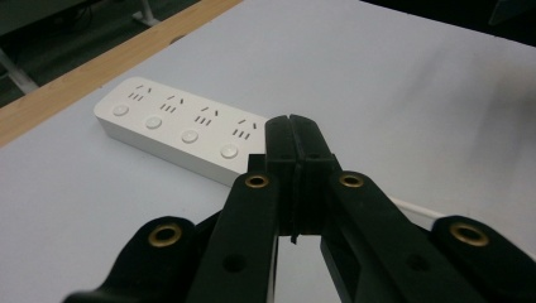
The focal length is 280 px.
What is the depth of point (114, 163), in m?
0.278
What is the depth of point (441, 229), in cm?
6.1
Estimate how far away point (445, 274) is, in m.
0.048
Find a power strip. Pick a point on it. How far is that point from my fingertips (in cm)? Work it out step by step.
Where the fingertips would meet: pixel (280, 139), depth ≈ 10.8 cm
Power strip: pixel (177, 126), depth ≈ 26.4 cm
Ahead = object depth - fingertip depth = 26.4 - 10.8 = 15.6 cm
Right of the fingertips ≈ -9.2 cm
Down from the fingertips ≈ -1.9 cm
Total distance = √(ahead² + right² + down²) = √(15.6² + (-9.2)² + (-1.9)²) = 18.2 cm
